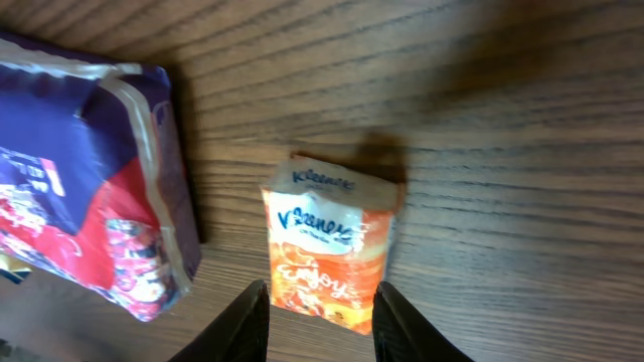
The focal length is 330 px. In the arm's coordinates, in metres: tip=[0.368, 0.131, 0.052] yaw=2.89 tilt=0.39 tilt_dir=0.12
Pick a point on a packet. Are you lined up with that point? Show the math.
Packet: at (332, 205)
Spot straight below the gripper: (348, 233)
Offset right in the picture ~ -0.008 m
Offset up in the picture ~ 0.010 m
Picture right, in the arm's axes = (cos(yaw), sin(yaw)) = (cos(2.89), sin(2.89)) = (-0.969, 0.249)
Picture up, in the arm's axes = (-sin(yaw), cos(yaw)) = (-0.249, -0.969)
Move = offset right * picture right + offset up * picture up = -0.008 * (-0.969, 0.249) + 0.010 * (-0.249, -0.969) = (0.005, -0.012) m
Target = tip + move = (0.368, 0.131) + (0.005, -0.012) = (0.373, 0.119) m
Distance to move = sqrt(0.005**2 + (-0.012)**2) = 0.013 m
Lined up (within 0.02 m)? 0.013 < 0.02, so yes
